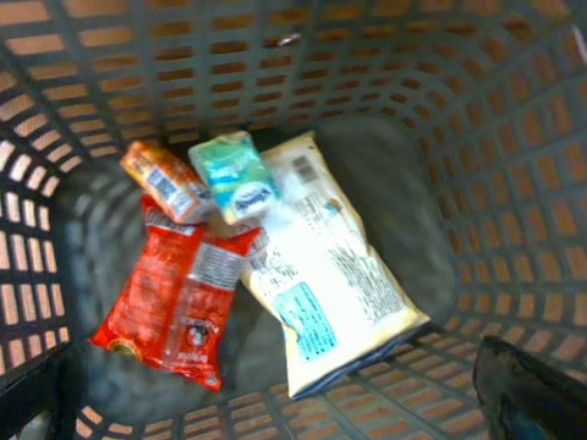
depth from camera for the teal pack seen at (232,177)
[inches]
Roughly 12.8 inches from the viewpoint.
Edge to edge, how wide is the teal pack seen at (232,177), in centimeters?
I'd estimate 4.8 centimeters.
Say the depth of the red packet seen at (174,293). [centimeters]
That's 31.0 centimeters.
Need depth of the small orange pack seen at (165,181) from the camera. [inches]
Close to 12.3 inches.
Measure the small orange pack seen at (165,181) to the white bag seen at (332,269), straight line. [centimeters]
About 15.4 centimeters, straight-line.
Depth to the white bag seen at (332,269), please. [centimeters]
It's 33.8 centimeters away.
